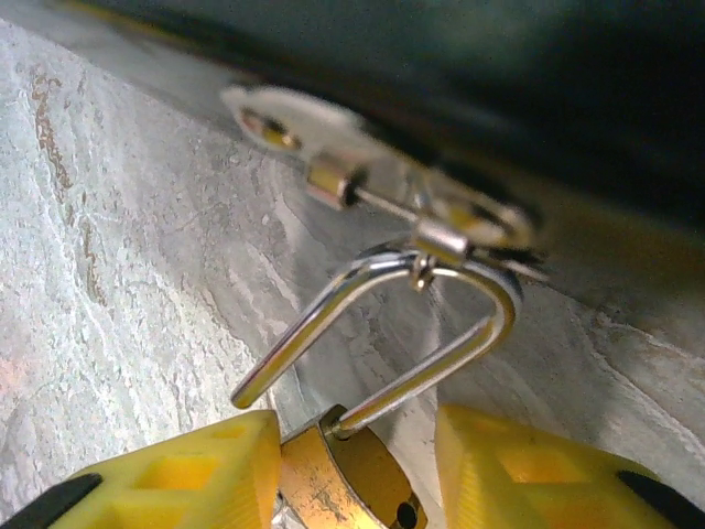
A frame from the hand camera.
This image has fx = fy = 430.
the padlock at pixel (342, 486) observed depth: 83 millimeters
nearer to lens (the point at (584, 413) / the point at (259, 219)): the point at (584, 413)
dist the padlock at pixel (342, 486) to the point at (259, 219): 77 millimeters
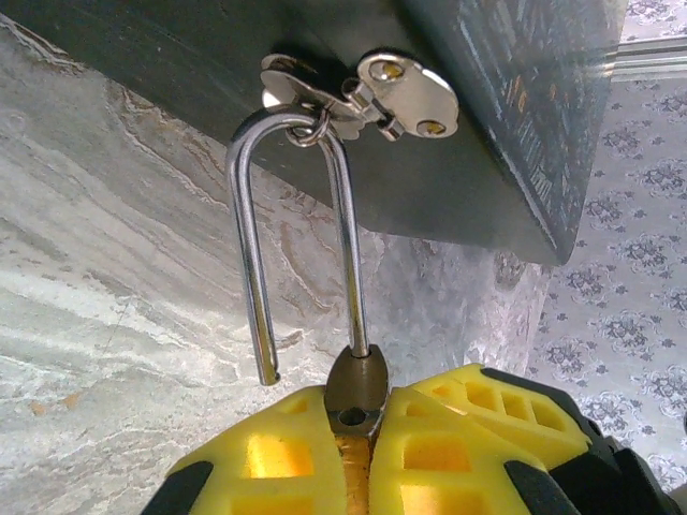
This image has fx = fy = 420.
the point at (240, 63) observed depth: 74 millimeters
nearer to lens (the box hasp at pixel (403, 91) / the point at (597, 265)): the box hasp at pixel (403, 91)
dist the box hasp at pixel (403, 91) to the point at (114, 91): 82 millimeters
